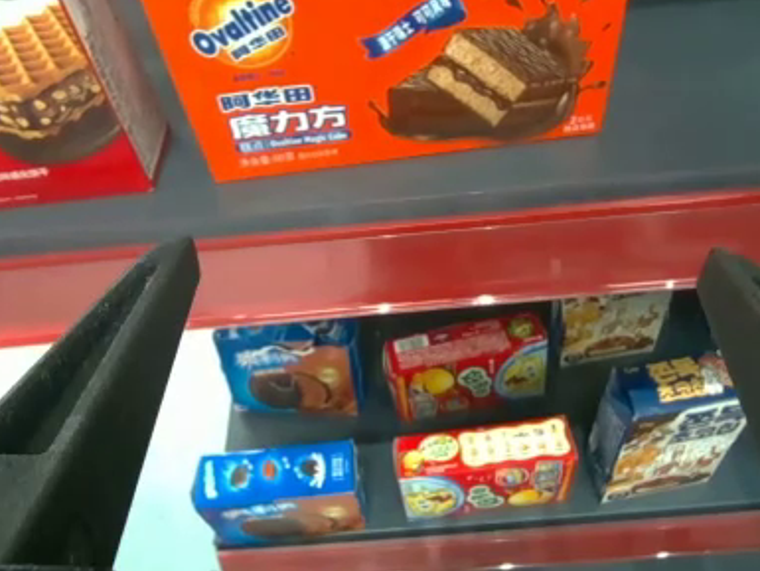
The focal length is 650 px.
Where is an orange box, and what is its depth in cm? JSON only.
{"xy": [360, 50], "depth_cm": 20.9}
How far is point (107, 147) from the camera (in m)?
0.215
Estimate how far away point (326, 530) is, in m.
0.484
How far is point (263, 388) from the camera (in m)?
0.541
